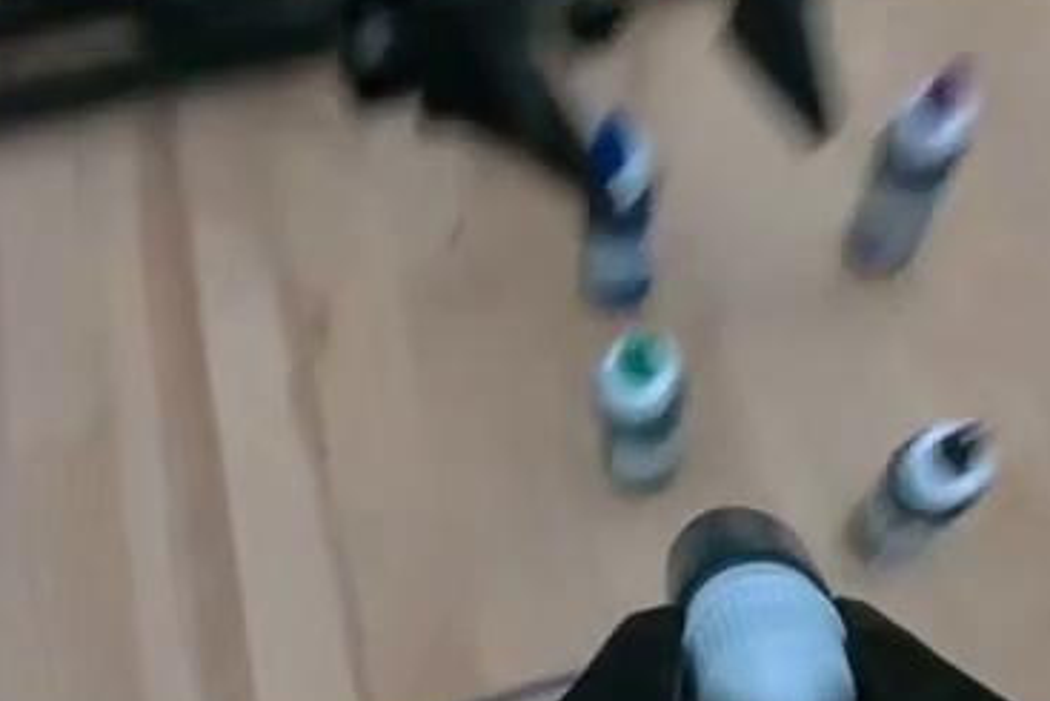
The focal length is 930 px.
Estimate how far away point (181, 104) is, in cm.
48.7
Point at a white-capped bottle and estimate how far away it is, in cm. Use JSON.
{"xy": [934, 484], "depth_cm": 32.5}
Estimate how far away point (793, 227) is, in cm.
46.7
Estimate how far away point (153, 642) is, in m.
0.395
